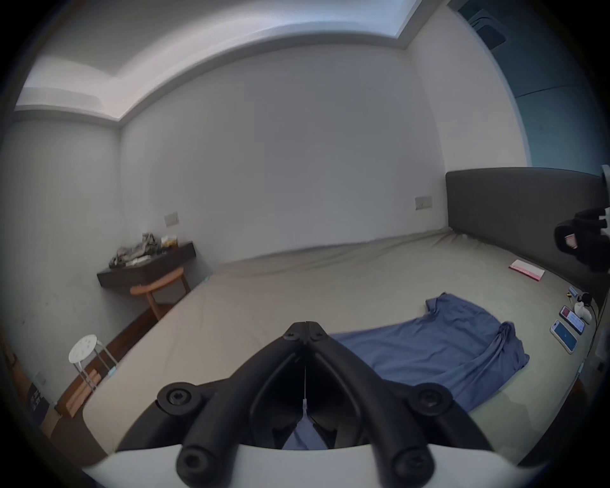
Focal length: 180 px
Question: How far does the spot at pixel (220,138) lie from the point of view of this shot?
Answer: 118.5 cm

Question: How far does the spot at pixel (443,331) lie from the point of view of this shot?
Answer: 39.5 cm

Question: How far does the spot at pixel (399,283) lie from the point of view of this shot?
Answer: 71.4 cm

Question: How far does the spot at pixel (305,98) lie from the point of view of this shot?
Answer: 109.9 cm

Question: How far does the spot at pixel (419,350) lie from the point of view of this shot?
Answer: 36.6 cm

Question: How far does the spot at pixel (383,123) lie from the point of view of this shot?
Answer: 112.9 cm

